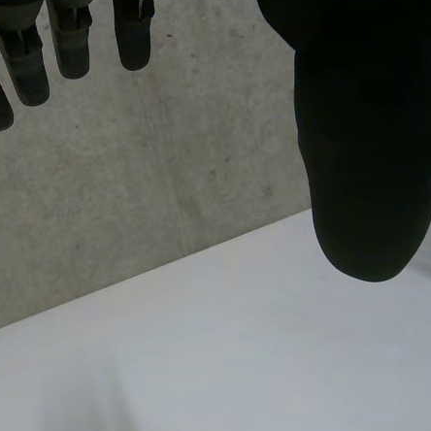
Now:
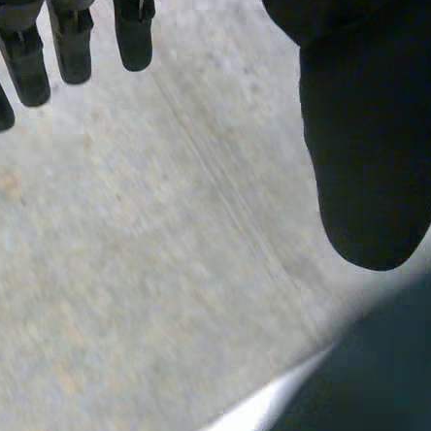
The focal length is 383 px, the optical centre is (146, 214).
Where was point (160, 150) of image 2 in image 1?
[115, 99]
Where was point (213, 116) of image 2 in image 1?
[159, 84]
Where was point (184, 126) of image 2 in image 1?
[137, 86]
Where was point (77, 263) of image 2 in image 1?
[37, 166]
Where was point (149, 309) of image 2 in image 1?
[81, 208]
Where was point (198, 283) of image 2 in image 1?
[118, 199]
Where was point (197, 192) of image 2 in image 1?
[133, 136]
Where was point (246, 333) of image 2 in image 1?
[141, 237]
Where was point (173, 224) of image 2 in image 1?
[111, 155]
